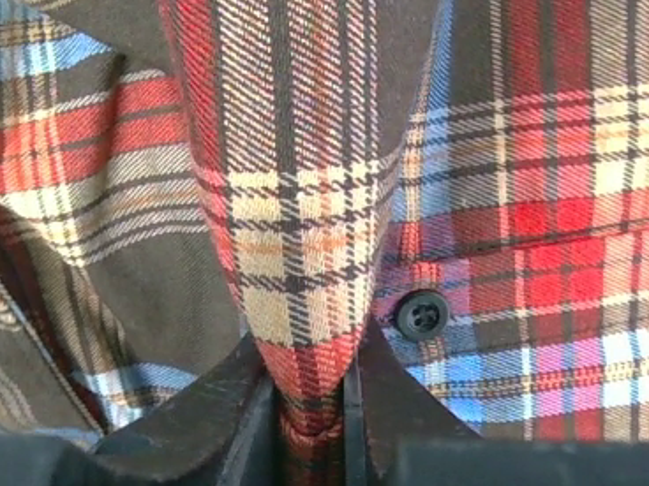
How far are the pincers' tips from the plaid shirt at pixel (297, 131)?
About 7 centimeters straight-line.
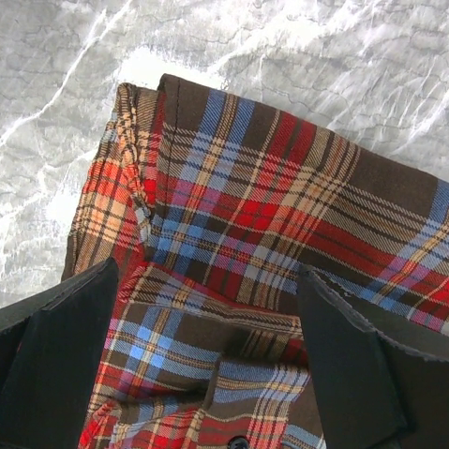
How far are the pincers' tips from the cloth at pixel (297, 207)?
About 6 centimeters straight-line.
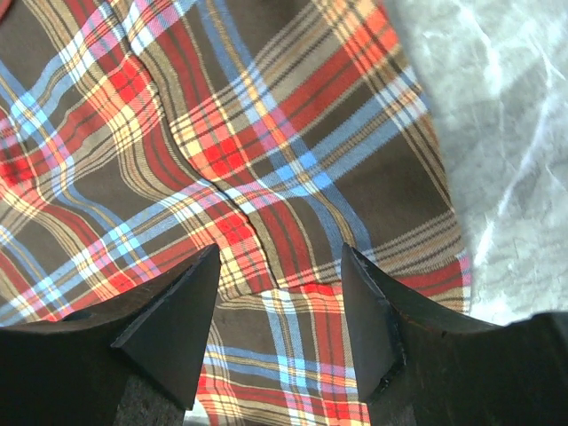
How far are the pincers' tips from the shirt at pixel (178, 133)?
About 10 centimeters straight-line.
